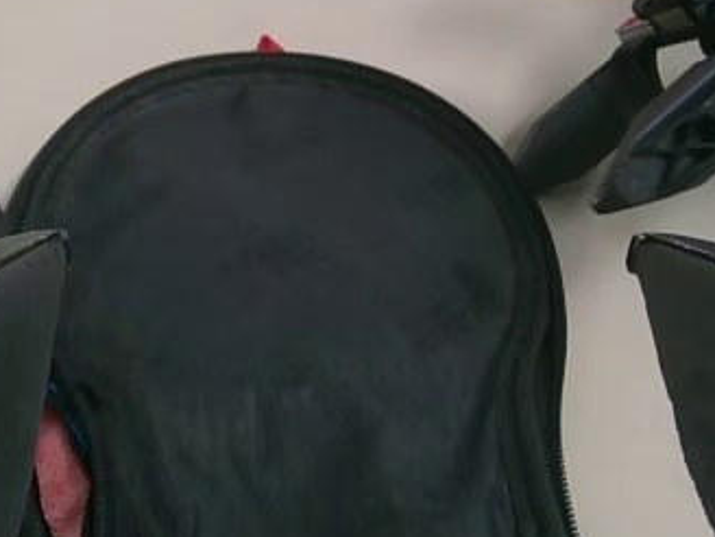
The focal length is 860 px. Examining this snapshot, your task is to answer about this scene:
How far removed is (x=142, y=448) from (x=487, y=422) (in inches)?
3.66

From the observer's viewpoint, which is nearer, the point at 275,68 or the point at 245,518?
the point at 245,518

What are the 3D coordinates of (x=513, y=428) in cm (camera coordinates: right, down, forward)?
(4.2, 4.4, 24.3)

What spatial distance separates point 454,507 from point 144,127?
0.18 metres

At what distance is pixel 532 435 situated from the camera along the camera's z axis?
0.24 metres

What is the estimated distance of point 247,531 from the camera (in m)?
0.21

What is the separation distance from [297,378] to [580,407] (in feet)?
0.28

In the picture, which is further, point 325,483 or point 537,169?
point 537,169

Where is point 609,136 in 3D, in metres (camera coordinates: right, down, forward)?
(0.089, -0.047, 0.311)

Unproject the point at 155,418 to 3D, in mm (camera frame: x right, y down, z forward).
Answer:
(-54, 40, 227)

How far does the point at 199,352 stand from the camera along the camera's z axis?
0.24 meters

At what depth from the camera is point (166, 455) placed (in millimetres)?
220

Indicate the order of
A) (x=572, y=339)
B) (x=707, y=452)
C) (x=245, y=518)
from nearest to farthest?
1. (x=707, y=452)
2. (x=245, y=518)
3. (x=572, y=339)

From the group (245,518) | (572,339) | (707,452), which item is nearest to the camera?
(707,452)

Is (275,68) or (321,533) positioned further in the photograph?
(275,68)

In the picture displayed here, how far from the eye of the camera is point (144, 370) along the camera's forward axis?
0.24 meters

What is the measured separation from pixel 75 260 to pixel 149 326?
0.04m

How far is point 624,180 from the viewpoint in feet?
0.87

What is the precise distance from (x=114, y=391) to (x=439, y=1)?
28.8 centimetres

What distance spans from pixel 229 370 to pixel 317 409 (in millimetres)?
27

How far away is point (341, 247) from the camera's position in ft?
0.92

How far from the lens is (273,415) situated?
0.763ft

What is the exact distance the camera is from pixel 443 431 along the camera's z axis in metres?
0.24
